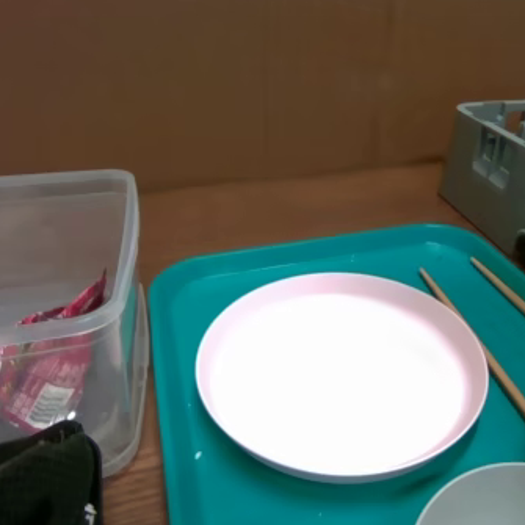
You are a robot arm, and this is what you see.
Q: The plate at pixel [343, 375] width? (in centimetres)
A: 18.4 cm
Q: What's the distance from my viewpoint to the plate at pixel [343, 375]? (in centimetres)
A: 33.9 cm
